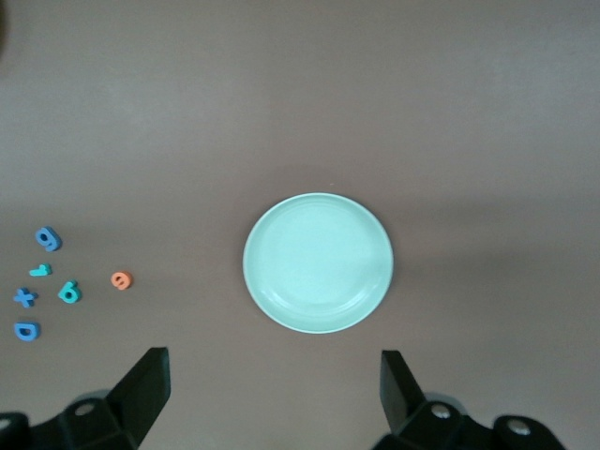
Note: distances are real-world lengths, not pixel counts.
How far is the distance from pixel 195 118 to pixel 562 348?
0.611m

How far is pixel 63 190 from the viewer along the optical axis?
0.501 metres

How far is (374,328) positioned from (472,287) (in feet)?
0.494

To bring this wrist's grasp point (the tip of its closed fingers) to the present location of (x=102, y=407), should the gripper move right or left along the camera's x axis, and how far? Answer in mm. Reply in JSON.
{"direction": "left", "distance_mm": 48}

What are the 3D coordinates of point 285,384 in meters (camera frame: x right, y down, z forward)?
(-0.026, 0.244, 0.558)

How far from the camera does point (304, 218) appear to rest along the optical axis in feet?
1.614

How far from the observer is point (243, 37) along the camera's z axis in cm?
44.8

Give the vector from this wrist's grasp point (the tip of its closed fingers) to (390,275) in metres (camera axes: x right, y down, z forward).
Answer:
(0.129, 0.005, 0.321)

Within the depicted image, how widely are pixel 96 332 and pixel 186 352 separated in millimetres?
141

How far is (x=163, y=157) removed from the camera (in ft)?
1.591

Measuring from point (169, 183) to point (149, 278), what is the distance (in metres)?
0.145

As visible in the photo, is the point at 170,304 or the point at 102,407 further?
the point at 170,304

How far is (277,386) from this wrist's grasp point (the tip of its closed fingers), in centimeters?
43.9

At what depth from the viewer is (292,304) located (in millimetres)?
519

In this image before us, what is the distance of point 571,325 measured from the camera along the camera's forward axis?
0.516 meters

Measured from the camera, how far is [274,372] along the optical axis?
55.4 cm

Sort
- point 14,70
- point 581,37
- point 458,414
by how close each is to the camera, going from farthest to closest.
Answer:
point 14,70, point 581,37, point 458,414

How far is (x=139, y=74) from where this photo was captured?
0.463m

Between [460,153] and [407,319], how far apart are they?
0.242 metres

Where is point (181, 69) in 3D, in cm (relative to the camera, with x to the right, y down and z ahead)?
(-15.4, -20.0, 45.9)

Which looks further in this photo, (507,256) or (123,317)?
(123,317)

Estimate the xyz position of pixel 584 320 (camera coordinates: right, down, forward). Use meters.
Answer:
(0.403, 0.134, 0.513)

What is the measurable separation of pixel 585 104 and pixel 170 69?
525 millimetres

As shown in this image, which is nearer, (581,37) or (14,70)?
(581,37)

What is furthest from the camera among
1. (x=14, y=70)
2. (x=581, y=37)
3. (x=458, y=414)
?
(x=14, y=70)

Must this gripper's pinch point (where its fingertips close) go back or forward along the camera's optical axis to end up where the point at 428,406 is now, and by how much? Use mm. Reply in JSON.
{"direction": "back", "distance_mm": 57}

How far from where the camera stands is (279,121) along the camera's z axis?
0.469 m
